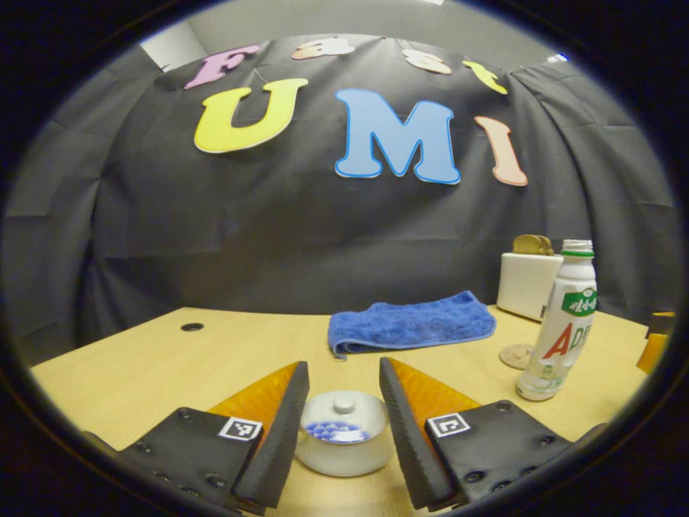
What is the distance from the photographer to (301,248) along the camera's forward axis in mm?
571

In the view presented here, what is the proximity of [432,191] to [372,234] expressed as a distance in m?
0.219

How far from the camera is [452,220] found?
569 millimetres

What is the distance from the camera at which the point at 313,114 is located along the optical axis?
53.2cm

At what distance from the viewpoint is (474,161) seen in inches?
22.04

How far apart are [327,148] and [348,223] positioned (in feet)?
0.795

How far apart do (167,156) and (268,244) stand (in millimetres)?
547

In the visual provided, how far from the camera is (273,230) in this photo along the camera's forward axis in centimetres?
56.4

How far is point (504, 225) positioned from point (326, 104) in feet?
2.254

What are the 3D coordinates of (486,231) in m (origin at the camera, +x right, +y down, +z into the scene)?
(0.425, -0.091, 0.579)

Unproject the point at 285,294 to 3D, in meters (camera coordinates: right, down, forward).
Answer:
(-0.155, 0.109, 0.577)

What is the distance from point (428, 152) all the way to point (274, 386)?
0.657 metres

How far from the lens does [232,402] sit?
0.248 feet

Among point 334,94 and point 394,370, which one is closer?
point 394,370

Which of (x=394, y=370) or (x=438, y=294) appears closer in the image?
(x=394, y=370)

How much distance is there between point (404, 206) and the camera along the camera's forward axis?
1.871 feet

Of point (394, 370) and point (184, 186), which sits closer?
point (394, 370)

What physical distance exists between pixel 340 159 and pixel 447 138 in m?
0.334

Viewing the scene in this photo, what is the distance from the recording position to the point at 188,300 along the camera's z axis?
0.569 m

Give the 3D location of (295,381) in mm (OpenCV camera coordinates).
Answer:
(-26, 75, 103)

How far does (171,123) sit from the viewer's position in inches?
20.38
